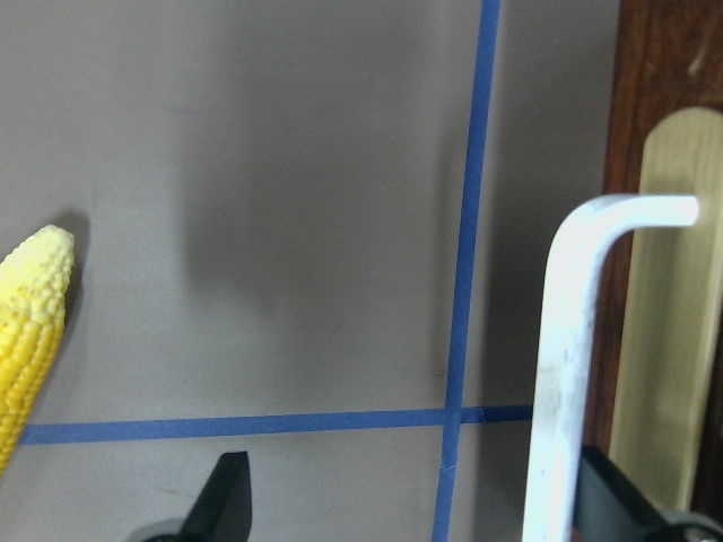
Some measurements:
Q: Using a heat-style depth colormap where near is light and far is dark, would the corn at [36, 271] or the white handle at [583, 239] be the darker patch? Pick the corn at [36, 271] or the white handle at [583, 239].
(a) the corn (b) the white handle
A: a
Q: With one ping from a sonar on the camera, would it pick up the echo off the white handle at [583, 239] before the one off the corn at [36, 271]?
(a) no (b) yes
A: b
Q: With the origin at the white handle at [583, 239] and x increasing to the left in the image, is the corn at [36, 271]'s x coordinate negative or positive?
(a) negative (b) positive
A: b
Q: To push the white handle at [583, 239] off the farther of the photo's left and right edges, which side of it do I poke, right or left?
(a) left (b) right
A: b
